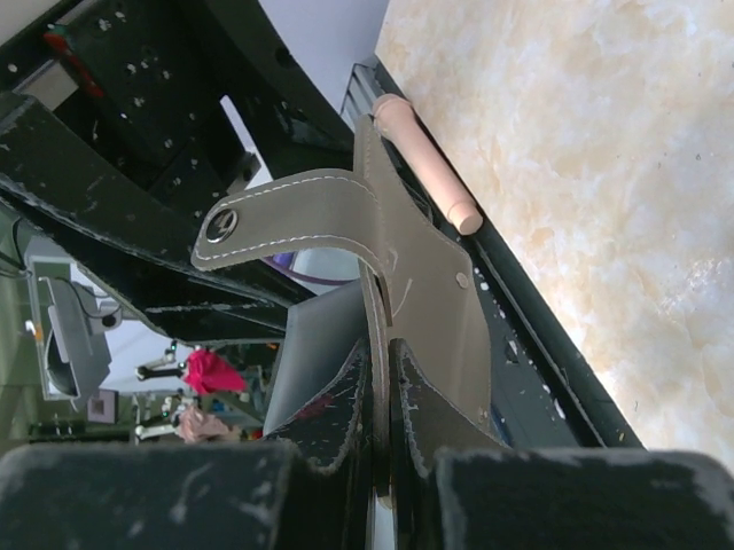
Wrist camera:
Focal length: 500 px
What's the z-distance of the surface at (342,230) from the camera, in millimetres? 110 mm, roughly.
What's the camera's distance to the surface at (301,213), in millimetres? Looks like 112 mm.
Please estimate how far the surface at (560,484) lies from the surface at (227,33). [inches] Close to 6.7 in.
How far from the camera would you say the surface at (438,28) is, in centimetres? Roughly 52.8 cm from the viewpoint.
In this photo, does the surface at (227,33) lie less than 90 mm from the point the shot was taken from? No.
